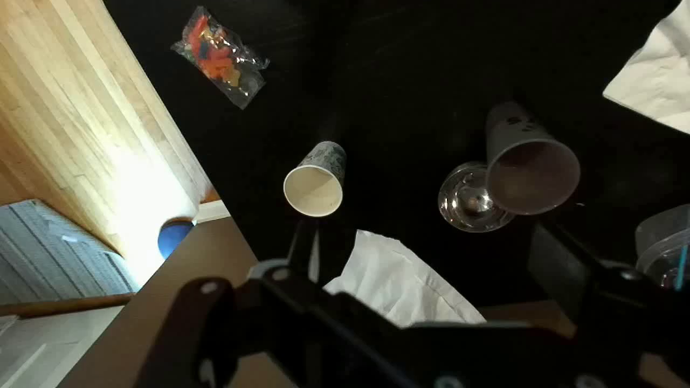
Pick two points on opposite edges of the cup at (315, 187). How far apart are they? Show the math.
Actual size ≈ 11.4 cm
Opposite edges: (295, 208), (346, 157)
Size in pixels = √((346 − 295)² + (208 − 157)²) = 72 px
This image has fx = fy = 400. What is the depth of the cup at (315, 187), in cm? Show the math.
Depth = focal length × actual size ÷ size in pixels = 400 × 11.4 ÷ 72 = 63.3 cm
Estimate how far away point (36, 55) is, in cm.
149.7
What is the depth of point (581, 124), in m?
0.570
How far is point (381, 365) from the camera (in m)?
0.074
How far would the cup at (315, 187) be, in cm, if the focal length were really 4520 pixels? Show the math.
Depth = focal length × actual size ÷ size in pixels = 4520 × 11.4 ÷ 72 = 715.7 cm
